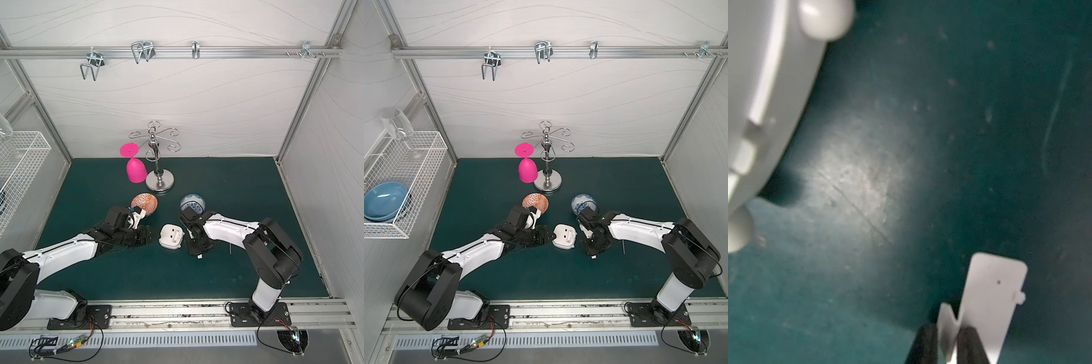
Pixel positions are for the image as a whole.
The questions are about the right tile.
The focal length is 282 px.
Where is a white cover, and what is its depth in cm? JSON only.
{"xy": [993, 302], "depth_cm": 9.3}
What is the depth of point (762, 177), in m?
0.074
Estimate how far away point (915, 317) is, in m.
0.100
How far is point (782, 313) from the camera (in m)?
0.105
